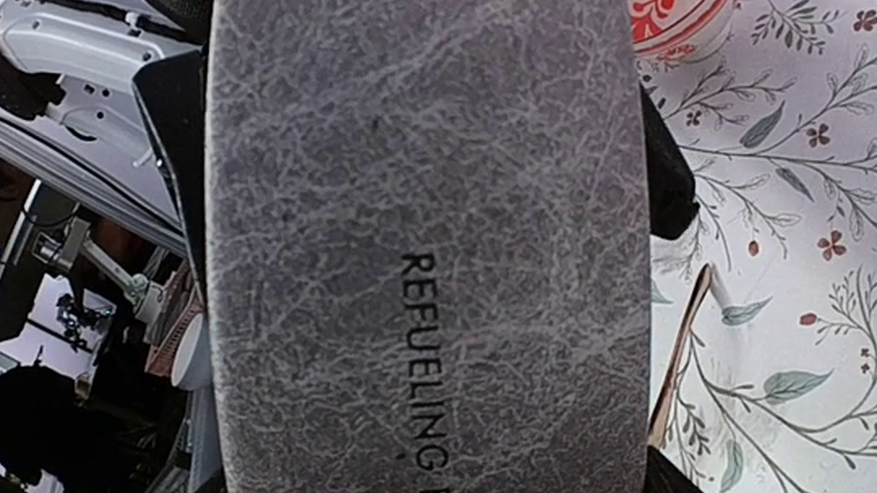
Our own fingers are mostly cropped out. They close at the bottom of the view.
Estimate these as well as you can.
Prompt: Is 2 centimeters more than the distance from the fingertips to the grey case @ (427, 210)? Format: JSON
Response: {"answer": false}

